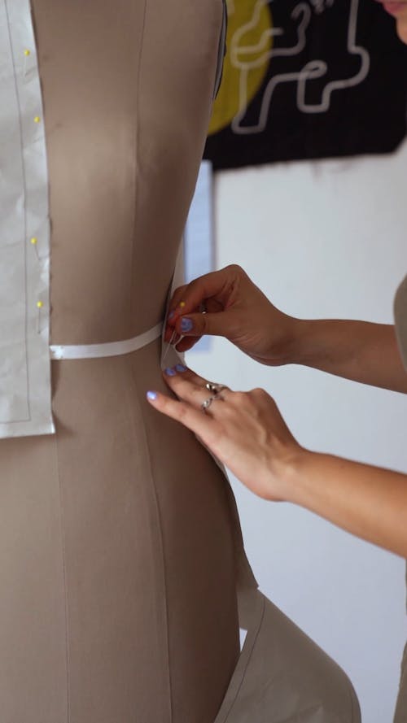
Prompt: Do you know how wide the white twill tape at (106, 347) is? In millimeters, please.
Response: 14 mm

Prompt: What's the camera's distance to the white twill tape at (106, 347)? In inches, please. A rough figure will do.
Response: 54 in

